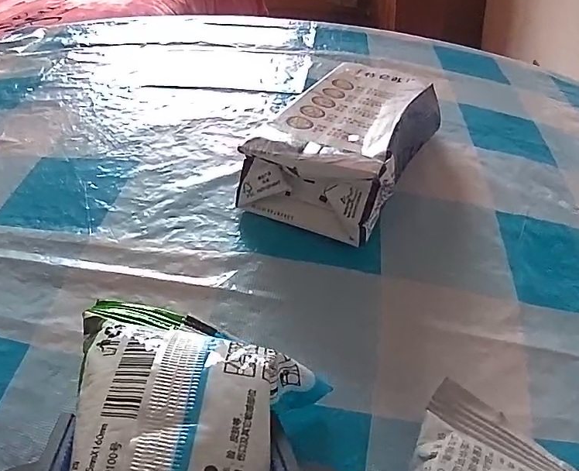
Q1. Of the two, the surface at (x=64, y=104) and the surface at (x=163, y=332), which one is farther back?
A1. the surface at (x=64, y=104)

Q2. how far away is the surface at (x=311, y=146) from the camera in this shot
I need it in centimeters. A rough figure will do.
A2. 18 centimeters

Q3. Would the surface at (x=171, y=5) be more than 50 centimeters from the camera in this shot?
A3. yes

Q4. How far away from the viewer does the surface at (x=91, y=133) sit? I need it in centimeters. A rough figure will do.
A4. 24 centimeters

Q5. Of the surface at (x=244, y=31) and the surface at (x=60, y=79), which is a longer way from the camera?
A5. the surface at (x=244, y=31)

